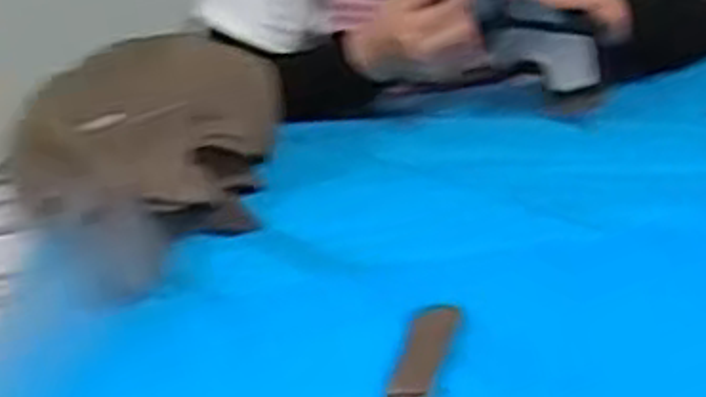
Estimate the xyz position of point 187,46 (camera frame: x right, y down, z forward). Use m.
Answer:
(-0.109, -0.101, 0.800)

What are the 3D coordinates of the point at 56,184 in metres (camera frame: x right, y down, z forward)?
(-0.199, -0.009, 0.818)

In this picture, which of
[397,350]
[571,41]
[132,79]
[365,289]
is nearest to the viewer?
[397,350]

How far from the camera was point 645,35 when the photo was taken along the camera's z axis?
3.366 feet

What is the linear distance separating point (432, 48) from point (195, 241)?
9.53 inches

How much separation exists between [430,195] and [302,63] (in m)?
0.266

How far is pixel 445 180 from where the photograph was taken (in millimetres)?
825

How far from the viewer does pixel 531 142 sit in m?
0.856

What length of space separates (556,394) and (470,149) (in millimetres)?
348

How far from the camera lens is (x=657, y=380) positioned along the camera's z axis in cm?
53.9

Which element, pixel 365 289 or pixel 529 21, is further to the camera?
pixel 529 21

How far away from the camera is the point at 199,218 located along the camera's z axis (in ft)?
2.612

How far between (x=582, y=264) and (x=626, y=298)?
5.5 centimetres

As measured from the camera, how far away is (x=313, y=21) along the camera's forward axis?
108.1 centimetres

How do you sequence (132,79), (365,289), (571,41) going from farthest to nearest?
(571,41) > (132,79) > (365,289)

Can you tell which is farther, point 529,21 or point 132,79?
point 529,21

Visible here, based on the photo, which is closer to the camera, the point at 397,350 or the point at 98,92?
the point at 397,350

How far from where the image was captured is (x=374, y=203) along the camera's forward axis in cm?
80.7

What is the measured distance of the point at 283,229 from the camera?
2.581ft

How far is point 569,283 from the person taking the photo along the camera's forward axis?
64.7 cm

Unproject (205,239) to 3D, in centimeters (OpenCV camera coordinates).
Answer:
(-9.6, 2.7, 78.2)

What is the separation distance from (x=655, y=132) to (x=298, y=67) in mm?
339

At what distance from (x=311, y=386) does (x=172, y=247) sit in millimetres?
204
